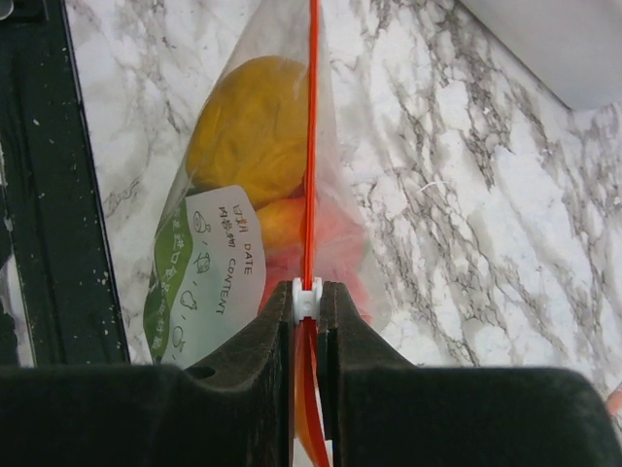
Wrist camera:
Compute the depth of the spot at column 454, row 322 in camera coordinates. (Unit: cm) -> I'd estimate 41.6 centimetres.
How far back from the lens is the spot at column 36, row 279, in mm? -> About 334 millimetres.
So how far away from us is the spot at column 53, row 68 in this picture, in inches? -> Close to 14.1 inches.
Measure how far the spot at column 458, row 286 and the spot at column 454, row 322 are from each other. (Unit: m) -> Around 0.037 metres.
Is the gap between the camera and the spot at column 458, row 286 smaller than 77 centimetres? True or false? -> true
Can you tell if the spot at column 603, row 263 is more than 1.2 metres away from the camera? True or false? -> false
